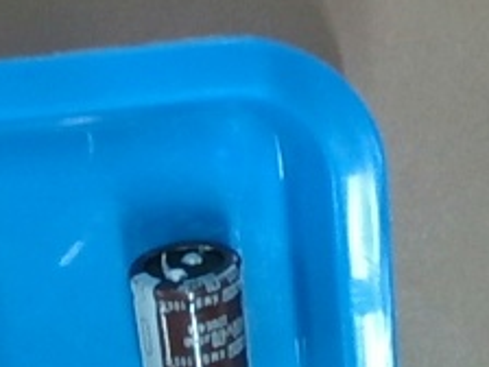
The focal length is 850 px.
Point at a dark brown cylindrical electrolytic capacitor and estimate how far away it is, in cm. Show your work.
Pixel: (188, 282)
Edge pixels: (141, 346), (245, 337)
Apparent size = √((245 − 141)² + (346 − 337)²) = 104 px
Actual size ≈ 2.7 cm
Depth = focal length × actual size / apparent size = 850 × 2.7 / 104 = 22.1 cm
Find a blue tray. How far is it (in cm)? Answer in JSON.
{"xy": [7, 184], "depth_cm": 23.7}
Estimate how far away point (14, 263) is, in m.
0.24
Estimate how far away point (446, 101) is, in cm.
23.2
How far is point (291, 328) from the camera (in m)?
0.25
